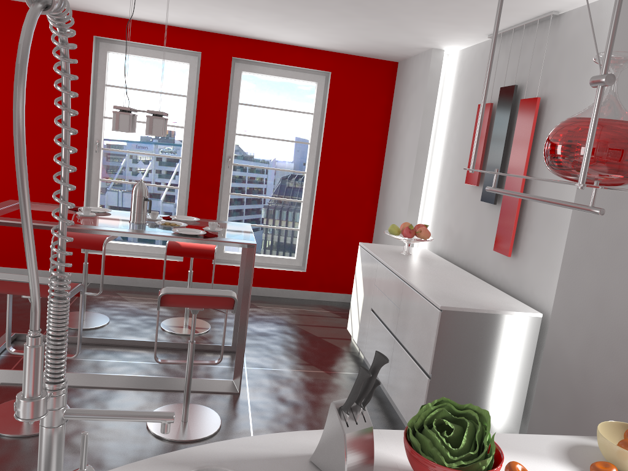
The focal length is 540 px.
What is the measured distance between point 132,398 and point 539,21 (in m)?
3.44

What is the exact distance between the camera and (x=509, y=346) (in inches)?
120

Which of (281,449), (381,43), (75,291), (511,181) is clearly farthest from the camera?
(381,43)

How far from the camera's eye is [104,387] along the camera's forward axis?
3387 millimetres

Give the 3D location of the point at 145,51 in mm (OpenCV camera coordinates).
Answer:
(-1652, -1796, 5327)

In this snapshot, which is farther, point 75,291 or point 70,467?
point 75,291

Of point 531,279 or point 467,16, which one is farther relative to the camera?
point 467,16

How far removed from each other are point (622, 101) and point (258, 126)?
12.5ft

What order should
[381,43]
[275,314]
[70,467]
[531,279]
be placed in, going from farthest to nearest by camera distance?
[275,314], [381,43], [531,279], [70,467]

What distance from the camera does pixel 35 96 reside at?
5140 mm

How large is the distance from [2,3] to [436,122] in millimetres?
4107

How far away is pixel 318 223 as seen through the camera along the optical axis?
5807 mm

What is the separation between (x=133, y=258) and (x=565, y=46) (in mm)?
4287

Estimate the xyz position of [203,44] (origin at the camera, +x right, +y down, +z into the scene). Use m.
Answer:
(-1.08, -1.86, 5.30)

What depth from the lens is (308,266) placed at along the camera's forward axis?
19.3 ft

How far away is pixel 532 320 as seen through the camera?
9.97ft

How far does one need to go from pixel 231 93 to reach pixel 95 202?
5.80 feet

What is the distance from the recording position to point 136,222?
11.7 ft

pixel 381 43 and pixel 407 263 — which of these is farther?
pixel 381 43

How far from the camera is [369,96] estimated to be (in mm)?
5649

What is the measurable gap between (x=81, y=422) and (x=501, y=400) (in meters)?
2.34

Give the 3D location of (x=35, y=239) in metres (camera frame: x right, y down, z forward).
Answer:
(-2.74, 0.04, 5.37)

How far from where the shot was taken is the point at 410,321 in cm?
333
